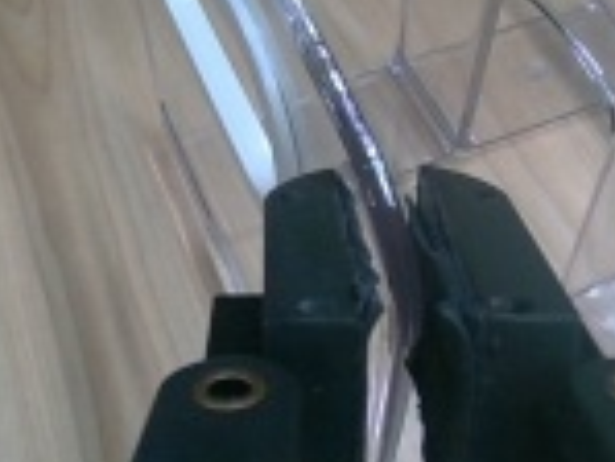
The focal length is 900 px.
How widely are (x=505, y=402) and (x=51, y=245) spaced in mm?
204

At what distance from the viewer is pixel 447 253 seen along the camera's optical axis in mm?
85

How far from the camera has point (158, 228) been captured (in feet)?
0.857

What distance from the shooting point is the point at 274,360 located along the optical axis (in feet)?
0.252

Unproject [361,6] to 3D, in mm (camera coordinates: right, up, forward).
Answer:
(18, 77, 304)

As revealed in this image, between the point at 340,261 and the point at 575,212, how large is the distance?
0.628 feet

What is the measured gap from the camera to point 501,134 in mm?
273

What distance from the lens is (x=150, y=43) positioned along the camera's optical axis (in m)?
0.302

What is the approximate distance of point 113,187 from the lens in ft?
0.884

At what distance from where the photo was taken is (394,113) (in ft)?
0.914

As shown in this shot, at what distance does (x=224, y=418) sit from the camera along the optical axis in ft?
0.219

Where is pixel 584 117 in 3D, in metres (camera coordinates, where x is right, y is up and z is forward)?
(0.084, 0.035, 0.273)

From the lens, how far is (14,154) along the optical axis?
0.910 ft

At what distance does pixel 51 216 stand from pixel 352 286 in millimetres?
201

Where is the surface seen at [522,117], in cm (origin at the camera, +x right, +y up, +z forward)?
(6.6, 3.5, 27.5)

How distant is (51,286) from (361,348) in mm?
190

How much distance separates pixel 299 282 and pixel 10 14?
266mm
